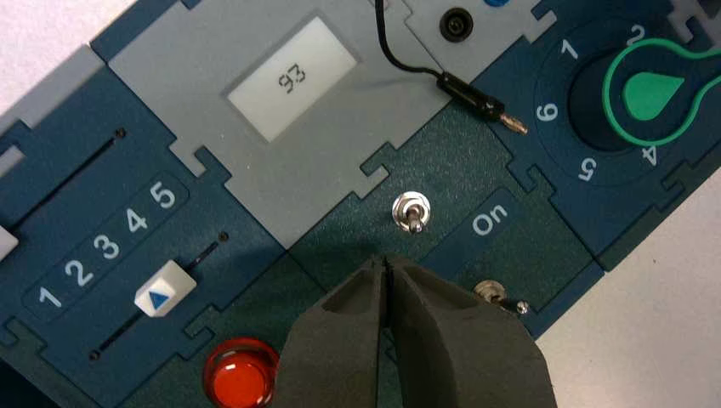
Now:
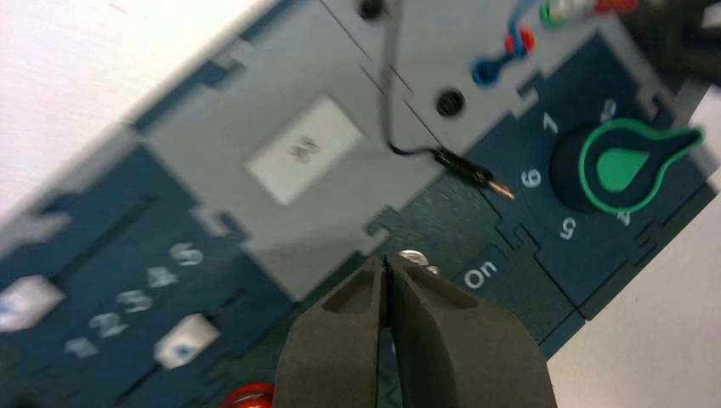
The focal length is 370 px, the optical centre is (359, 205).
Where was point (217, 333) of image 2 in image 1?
[197, 282]
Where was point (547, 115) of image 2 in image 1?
[565, 39]
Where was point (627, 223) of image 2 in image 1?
[653, 164]
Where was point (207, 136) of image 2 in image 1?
[181, 61]
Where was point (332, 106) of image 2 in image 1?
[322, 28]
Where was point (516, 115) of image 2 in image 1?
[530, 38]
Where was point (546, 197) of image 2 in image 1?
[563, 133]
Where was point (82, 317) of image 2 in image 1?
[47, 265]
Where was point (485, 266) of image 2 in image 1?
[495, 210]
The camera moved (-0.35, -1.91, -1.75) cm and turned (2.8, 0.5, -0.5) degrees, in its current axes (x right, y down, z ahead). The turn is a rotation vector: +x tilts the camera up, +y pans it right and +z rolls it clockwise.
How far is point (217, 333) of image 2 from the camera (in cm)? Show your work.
Same point in image 1: (197, 282)
Lens distortion: small
Corrected for the turn = (197, 282) rotated by (-2.8, -0.5, 0.5) degrees = (191, 300)
Parallax in y = 300 - 333 = -33 px
Pixels from centre = 300 - 205 = 95 px
Depth = (focal length * move down - pixels from centre * move ahead) / parallax = (370 * (-1.91) - 95 * (-1.75)) / (-33) = (-706.7 - (-166.25)) / (-33) = -540.45 / (-33) = 16.4 cm
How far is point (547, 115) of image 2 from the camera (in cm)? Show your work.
Same point in image 1: (565, 39)
Lens distortion: small
Corrected for the turn = (565, 39) rotated by (-2.8, -0.5, 0.5) degrees = (558, 63)
Parallax in y = 63 - 115 = -52 px
Pixels from centre = 63 - 205 = -142 px
Depth = (focal length * move down - pixels from centre * move ahead) / parallax = (370 * (-1.91) - (-142) * (-1.75)) / (-52) = (-706.7 - 248.5) / (-52) = -955.2 / (-52) = 18.4 cm
